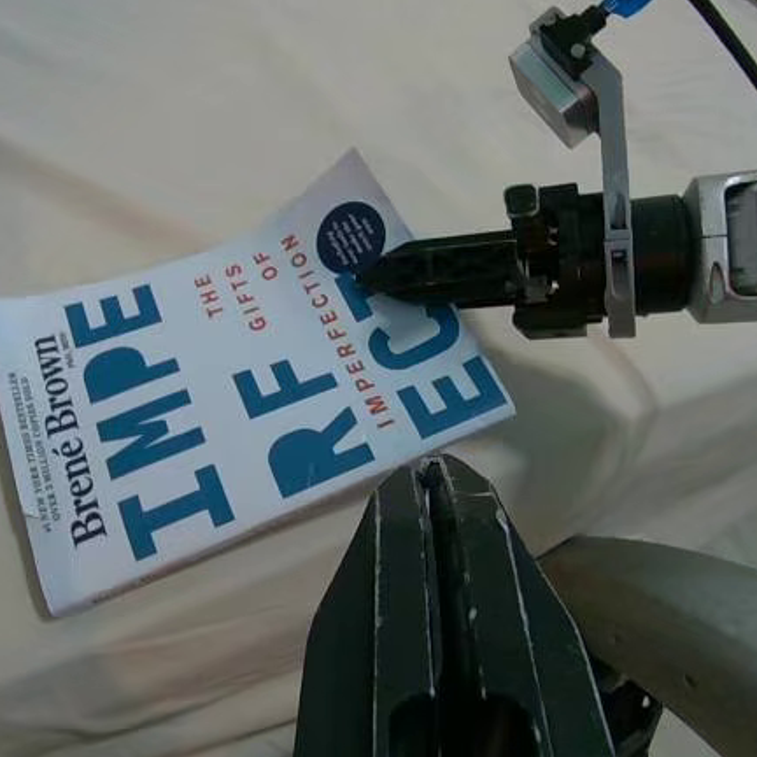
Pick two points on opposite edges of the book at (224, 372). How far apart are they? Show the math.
True span ≈ 17.1 cm
Endpoints: (11, 464), (393, 301)
Apparent span = √((393 - 11)² + (464 - 301)²) = 415 px
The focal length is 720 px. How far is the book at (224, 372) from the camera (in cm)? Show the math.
Depth = focal length · true span / apparent span = 720 · 17.1 / 415 = 29.7 cm
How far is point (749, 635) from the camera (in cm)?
32.6
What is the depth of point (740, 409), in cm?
41.4
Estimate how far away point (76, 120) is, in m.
0.410
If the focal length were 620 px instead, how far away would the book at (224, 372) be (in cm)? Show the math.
Depth = focal length · true span / apparent span = 620 · 17.1 / 415 = 25.5 cm
